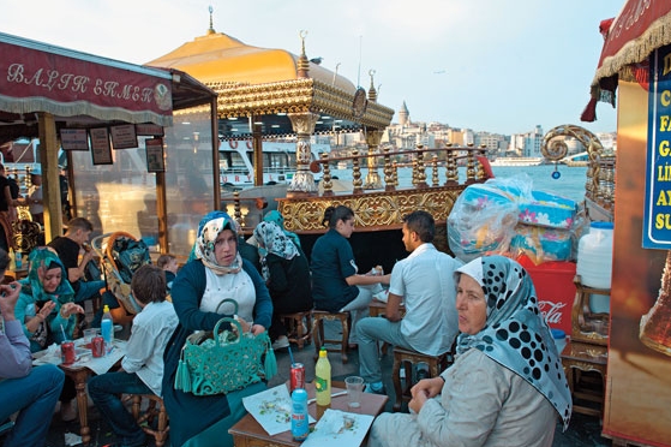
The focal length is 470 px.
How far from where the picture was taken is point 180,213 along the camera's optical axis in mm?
8005

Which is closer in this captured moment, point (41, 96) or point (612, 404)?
point (612, 404)

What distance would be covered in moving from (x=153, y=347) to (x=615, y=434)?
315 centimetres

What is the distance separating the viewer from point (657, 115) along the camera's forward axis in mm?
2867

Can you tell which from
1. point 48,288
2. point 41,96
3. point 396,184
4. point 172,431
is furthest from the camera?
point 396,184

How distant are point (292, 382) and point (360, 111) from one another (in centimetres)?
960

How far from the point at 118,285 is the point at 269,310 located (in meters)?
3.15

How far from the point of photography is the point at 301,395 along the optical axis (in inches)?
86.7

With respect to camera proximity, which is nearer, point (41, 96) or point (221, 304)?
point (221, 304)

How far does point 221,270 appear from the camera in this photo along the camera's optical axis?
2989 millimetres

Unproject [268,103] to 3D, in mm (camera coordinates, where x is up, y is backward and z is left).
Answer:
(2322, -9174, 1308)

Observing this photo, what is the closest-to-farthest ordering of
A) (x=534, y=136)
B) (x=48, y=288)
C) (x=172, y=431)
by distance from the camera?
(x=172, y=431), (x=48, y=288), (x=534, y=136)

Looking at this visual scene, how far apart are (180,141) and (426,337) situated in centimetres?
587

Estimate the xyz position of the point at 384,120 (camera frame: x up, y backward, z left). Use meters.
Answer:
(2.90, -13.38, -1.39)

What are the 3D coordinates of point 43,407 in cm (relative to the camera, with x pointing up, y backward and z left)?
(-116, -294, 184)

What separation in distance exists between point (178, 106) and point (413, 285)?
5.98 metres

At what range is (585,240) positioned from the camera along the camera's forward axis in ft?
13.2

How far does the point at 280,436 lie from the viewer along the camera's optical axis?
88.5 inches

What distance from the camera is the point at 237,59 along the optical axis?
401 inches

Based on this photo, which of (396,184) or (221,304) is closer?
(221,304)

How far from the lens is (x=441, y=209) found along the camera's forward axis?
7.90 m

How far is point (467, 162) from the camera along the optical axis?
813 cm

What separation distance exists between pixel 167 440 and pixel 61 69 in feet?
13.1
